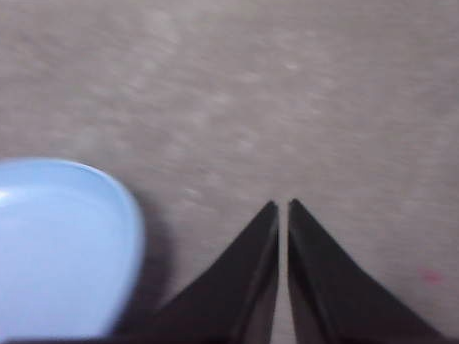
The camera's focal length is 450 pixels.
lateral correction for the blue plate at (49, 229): Left.
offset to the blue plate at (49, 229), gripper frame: Left by 5.8 inches, down by 4.1 inches, forward by 5.4 inches.
